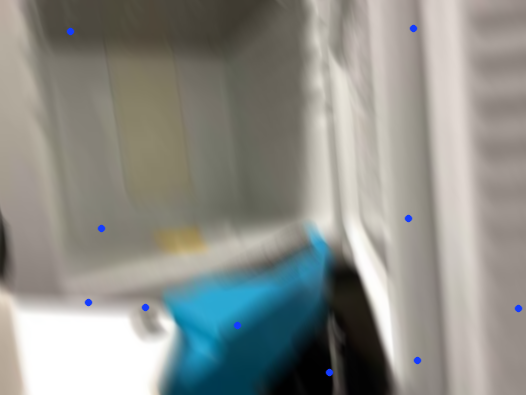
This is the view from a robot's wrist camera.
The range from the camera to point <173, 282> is 13.1 inches.
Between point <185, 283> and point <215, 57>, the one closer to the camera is point <185, 283>.
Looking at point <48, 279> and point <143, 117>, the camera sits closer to point <48, 279>.
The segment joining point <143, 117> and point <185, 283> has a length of 12.8 inches.
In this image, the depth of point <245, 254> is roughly 14.0 inches.
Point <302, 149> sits 17.5 inches from the camera.
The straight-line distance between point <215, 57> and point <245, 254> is 14.8 inches.
